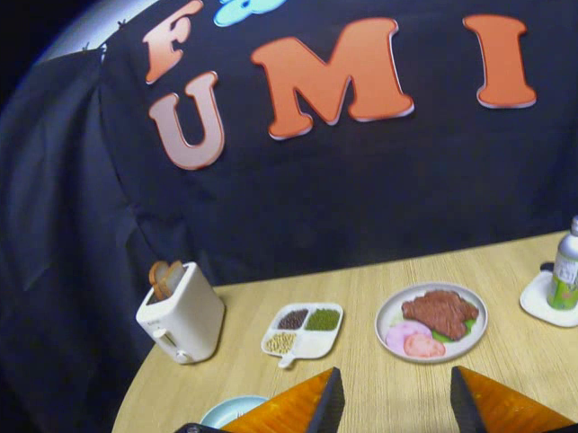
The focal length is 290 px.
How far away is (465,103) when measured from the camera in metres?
0.537

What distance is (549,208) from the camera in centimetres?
54.9

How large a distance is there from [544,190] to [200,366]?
97.7 centimetres

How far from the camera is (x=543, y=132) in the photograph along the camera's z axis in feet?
1.583

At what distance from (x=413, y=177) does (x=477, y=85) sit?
306 millimetres

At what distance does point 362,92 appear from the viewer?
613mm

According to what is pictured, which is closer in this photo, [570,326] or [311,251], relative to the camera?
[570,326]

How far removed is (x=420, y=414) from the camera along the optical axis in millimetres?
285

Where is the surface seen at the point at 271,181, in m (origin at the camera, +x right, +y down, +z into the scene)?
(-0.050, -0.108, 0.810)

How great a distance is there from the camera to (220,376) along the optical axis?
51.6 centimetres

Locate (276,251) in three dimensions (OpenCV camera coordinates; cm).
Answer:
(-4.2, 12.5, 93.1)

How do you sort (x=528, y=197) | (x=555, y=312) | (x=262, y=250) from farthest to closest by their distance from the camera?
(x=262, y=250) → (x=528, y=197) → (x=555, y=312)

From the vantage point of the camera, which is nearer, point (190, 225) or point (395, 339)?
point (395, 339)

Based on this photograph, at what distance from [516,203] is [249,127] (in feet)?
2.415

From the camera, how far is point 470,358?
33.9cm

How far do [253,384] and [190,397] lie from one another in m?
0.160

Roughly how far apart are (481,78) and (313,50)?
39.4 centimetres

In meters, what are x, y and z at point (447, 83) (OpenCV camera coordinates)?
(0.315, -0.361, 0.532)

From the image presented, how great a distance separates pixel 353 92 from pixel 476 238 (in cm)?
54.2

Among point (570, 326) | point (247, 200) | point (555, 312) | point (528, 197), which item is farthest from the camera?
point (247, 200)

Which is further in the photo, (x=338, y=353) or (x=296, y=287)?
(x=296, y=287)

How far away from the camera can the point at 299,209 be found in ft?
2.697

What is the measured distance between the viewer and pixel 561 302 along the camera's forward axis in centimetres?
31.5
